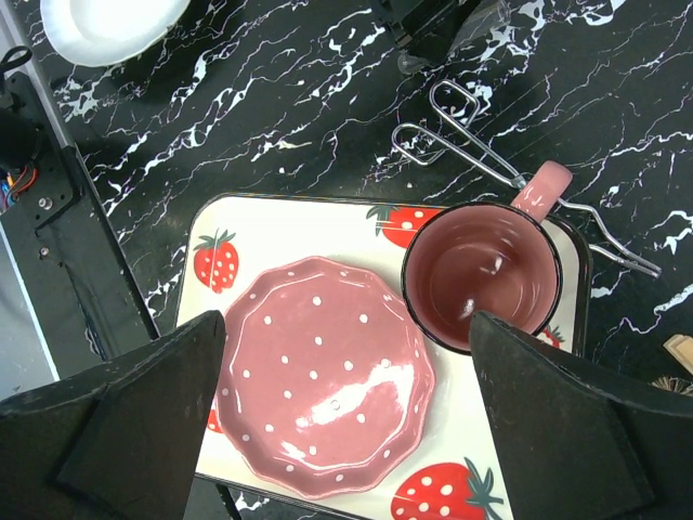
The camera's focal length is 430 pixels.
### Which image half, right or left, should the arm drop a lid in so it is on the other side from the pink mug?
left

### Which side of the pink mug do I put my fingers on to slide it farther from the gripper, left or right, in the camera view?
left

